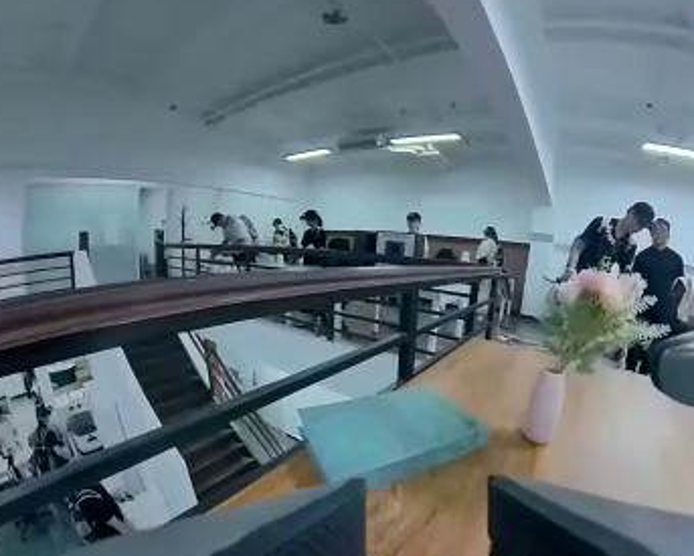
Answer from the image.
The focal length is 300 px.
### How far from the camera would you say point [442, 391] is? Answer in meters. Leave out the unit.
0.585

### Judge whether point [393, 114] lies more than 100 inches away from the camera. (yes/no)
Yes

